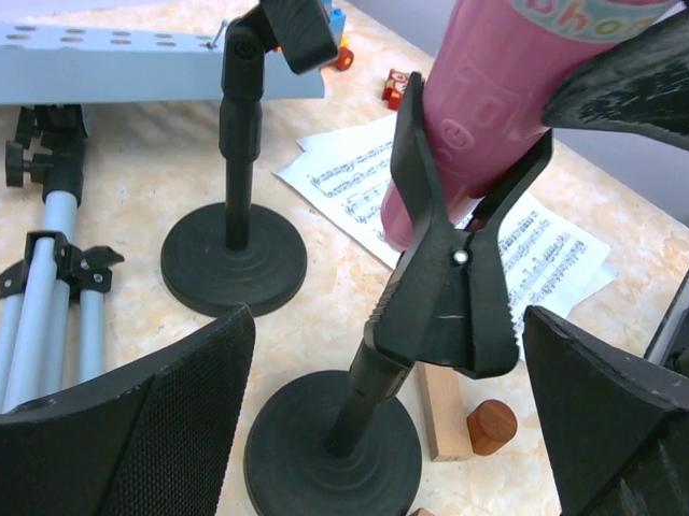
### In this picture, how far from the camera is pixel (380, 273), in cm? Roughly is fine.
40

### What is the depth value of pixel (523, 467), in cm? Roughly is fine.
31

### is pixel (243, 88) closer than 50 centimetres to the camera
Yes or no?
yes

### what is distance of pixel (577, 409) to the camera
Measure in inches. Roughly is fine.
4

